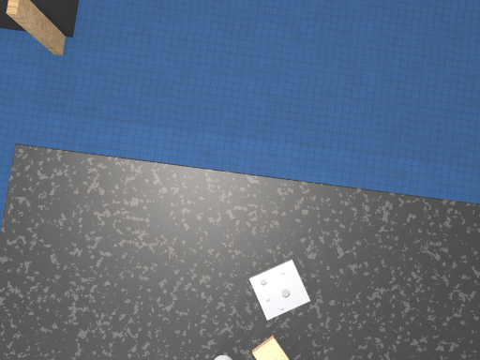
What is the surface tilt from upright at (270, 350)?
90°.
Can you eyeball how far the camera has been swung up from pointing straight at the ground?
4°.
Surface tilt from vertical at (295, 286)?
90°.
